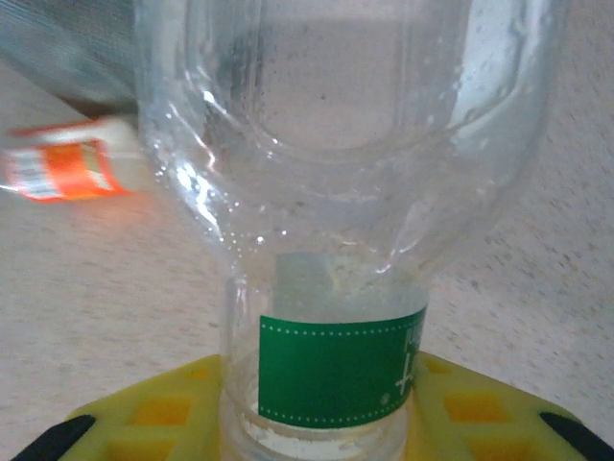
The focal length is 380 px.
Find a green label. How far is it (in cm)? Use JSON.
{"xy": [329, 375], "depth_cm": 6.0}
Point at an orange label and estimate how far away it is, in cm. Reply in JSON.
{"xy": [73, 170], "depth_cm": 26.6}
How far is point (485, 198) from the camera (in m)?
0.26
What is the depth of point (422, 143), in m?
0.28
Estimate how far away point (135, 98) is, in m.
0.27
